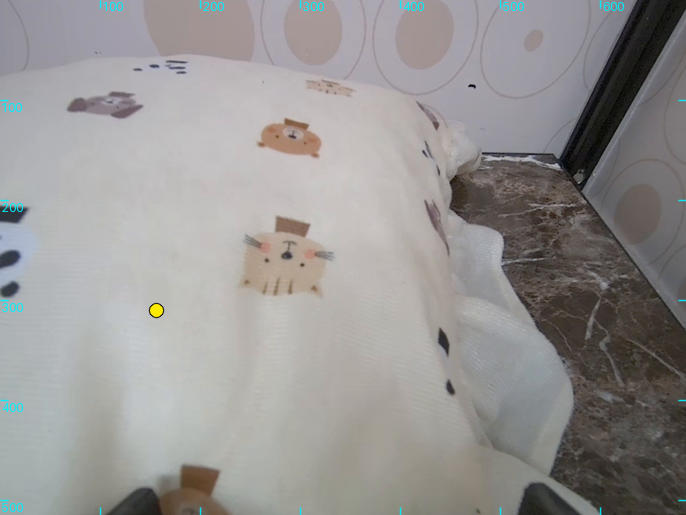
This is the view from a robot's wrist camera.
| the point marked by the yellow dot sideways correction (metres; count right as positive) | -0.053 |
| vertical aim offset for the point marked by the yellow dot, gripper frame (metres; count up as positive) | 0.037 |
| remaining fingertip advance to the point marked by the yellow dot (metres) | 0.030 |
